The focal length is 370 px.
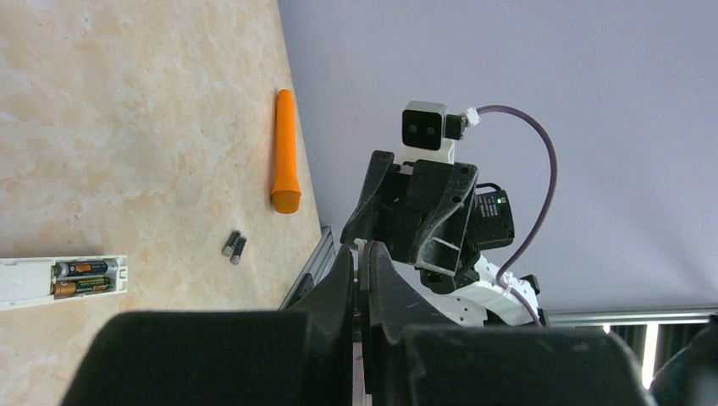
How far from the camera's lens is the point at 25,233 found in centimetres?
23.5

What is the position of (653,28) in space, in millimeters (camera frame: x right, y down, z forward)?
(561, -340, 703)

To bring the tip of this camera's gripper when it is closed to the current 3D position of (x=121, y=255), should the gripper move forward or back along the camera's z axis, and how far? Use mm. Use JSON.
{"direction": "forward", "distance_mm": 132}

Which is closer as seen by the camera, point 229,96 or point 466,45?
point 229,96

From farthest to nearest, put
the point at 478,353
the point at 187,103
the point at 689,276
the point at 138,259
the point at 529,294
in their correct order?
the point at 689,276
the point at 529,294
the point at 187,103
the point at 138,259
the point at 478,353

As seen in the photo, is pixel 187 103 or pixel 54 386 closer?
pixel 54 386

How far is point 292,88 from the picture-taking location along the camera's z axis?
0.77 meters

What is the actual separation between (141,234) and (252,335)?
35.7 cm

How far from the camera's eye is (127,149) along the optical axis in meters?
0.32

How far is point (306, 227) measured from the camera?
0.77 metres

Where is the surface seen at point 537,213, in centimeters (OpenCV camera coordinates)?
(40.4, 2.5, 85.6)

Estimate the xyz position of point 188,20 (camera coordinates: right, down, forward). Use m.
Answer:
(-0.209, -0.216, 0.429)

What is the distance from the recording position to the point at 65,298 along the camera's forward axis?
0.769 feet

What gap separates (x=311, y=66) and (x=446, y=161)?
560 millimetres

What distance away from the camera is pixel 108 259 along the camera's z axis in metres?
0.27

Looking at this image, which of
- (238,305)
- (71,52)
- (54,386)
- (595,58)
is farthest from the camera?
(595,58)

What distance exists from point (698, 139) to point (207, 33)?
949mm

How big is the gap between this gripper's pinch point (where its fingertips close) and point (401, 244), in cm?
17.6

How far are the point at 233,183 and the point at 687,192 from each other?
3.068ft

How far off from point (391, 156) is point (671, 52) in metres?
0.72

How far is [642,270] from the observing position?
0.86m

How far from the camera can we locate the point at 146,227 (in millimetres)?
336

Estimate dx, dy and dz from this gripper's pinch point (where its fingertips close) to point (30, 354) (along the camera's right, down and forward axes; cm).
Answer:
(-21.4, 7.8, 8.3)

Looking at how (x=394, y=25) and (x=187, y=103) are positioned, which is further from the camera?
(x=394, y=25)

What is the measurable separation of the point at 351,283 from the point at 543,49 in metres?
0.81

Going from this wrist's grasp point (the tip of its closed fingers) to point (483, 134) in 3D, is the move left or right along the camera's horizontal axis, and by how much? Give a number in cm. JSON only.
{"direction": "right", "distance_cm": 26.3}

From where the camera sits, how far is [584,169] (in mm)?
806
